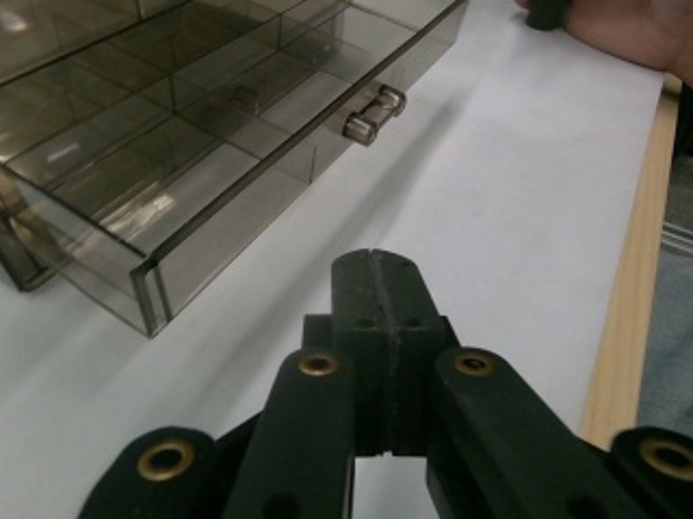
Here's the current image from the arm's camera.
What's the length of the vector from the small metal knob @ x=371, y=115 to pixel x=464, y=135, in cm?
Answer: 10.1 centimeters
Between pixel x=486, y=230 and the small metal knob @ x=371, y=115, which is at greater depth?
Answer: pixel x=486, y=230
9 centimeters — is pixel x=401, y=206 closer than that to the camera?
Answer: no
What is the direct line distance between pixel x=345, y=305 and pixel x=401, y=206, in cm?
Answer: 13.9 centimeters
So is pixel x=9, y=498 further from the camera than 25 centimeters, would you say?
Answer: no
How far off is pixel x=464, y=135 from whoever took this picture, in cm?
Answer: 26.3 centimeters
